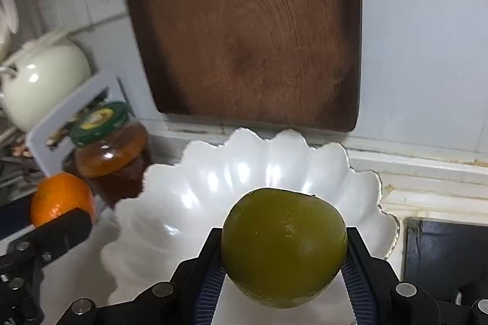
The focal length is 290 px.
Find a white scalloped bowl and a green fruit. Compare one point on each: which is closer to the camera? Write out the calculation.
White scalloped bowl: pixel (187, 198), depth ~ 33.6 cm
Green fruit: pixel (283, 241), depth ~ 8.9 cm
Comparison: 8.9 < 33.6
Closer to the camera: green fruit
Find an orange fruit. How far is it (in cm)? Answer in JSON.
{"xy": [62, 192], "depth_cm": 12.5}
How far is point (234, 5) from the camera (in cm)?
24.7
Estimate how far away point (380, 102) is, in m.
0.300
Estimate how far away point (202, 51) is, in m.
0.291
